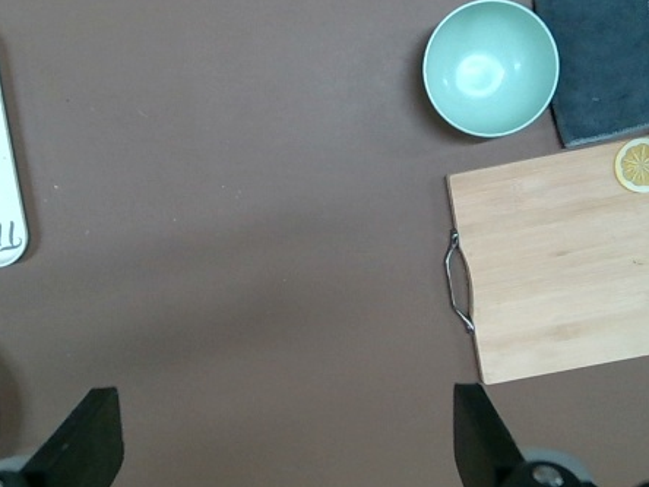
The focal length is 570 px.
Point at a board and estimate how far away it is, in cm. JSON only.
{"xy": [585, 275], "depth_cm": 60.8}
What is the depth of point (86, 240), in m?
0.622
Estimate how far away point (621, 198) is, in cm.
60.1
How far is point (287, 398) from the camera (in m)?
0.633
